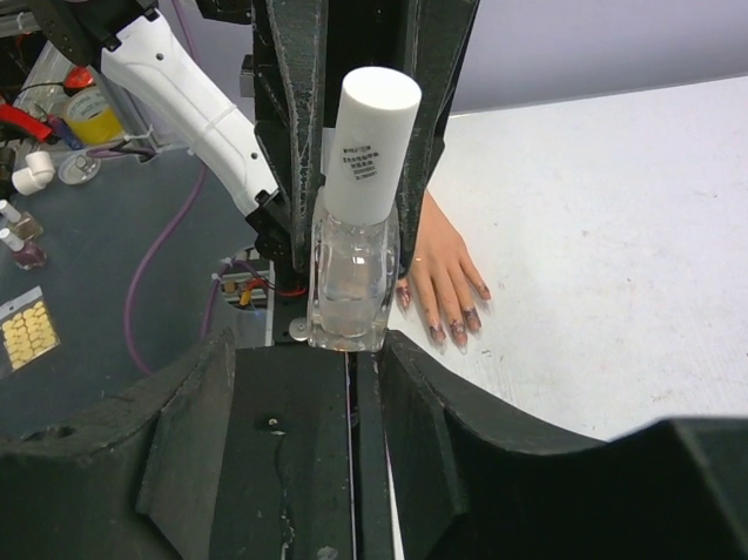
> in terms of distance from the camera, is the white cylindrical cap @ (376, 137) farther or closer than the dark purplish-brown nails @ (456, 325)? Return JSON.
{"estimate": "closer"}
> Does steering the gripper right carry it toward the white cylindrical cap @ (376, 137)? Return JSON.
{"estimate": true}
> which way do i move the gripper sideways to get away from the dark purplish-brown nails @ (456, 325)? Return JSON.
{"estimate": "left"}
